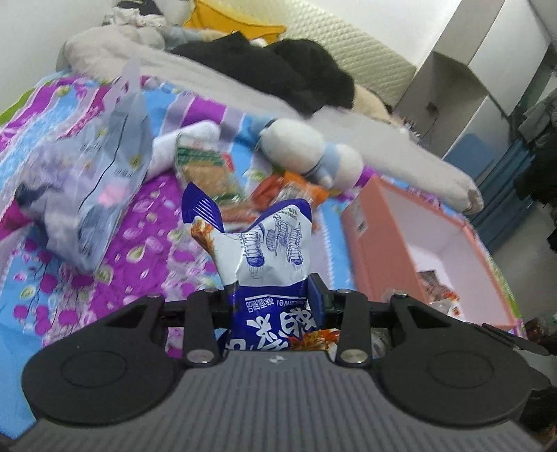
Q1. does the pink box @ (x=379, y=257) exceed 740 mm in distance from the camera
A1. No

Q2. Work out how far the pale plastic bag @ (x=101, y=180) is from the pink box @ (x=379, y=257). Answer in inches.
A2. The distance is about 16.5 in.

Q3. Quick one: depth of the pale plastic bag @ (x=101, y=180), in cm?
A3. 29.3 cm, roughly.

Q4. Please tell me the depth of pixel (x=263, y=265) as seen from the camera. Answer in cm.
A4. The depth is 13.9 cm.

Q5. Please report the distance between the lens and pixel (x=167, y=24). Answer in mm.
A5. Approximately 1308 mm.

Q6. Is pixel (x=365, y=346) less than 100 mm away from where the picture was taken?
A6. Yes

